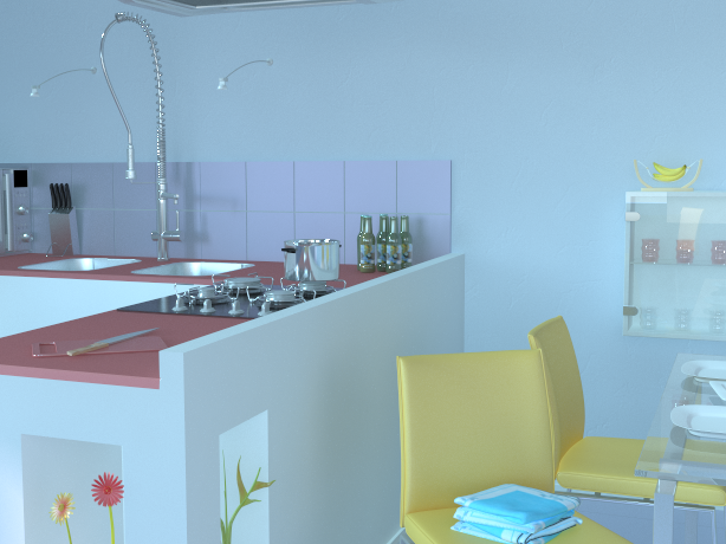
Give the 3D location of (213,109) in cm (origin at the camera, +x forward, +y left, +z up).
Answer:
(392, 56, 61)

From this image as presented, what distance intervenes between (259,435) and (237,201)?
1867 millimetres

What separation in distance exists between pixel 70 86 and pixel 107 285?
1079mm

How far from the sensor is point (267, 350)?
2145 millimetres

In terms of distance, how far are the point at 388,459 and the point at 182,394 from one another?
121 centimetres

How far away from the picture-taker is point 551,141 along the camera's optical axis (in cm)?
352

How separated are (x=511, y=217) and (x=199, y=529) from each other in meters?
1.99

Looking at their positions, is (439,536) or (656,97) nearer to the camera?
(439,536)

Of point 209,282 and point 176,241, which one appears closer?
point 209,282

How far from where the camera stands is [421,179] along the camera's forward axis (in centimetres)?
366

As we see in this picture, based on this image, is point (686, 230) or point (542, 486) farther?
point (686, 230)

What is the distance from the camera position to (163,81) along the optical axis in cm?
398

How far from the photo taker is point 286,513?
227 centimetres

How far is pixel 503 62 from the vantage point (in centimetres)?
354

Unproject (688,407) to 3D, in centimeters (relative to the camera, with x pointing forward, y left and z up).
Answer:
(225, -68, -28)

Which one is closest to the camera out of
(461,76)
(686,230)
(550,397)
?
(550,397)

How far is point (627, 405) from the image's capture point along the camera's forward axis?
3.53 m

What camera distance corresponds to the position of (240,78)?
3.87 metres

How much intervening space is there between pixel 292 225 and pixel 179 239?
16.9 inches

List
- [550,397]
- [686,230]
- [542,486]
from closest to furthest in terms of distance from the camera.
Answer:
[542,486]
[550,397]
[686,230]

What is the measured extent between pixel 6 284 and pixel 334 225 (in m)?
1.18

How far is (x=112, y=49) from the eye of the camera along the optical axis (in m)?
4.04

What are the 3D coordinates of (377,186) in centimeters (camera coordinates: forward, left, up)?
(372, -5, 30)
